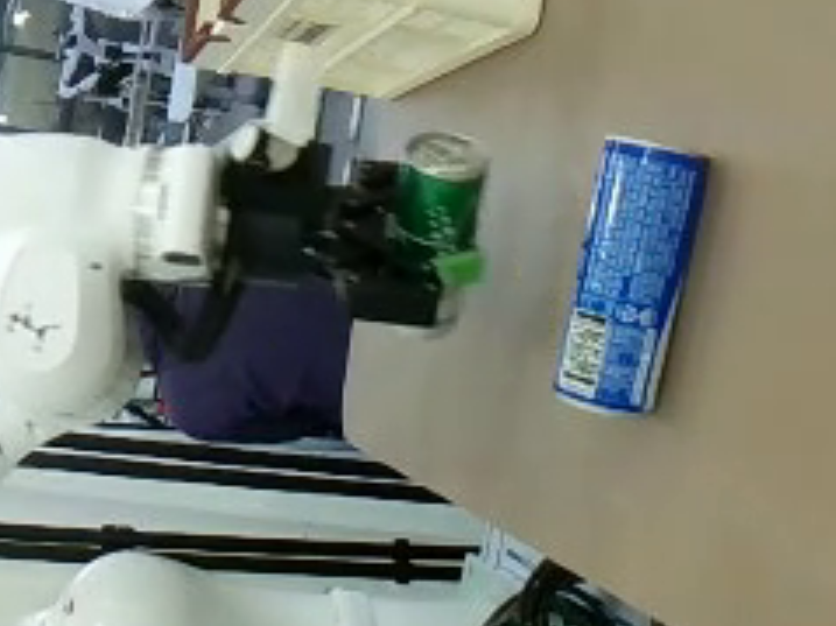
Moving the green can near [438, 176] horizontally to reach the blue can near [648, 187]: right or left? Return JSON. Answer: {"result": "right"}
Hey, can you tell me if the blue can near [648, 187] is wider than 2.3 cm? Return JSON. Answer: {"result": true}
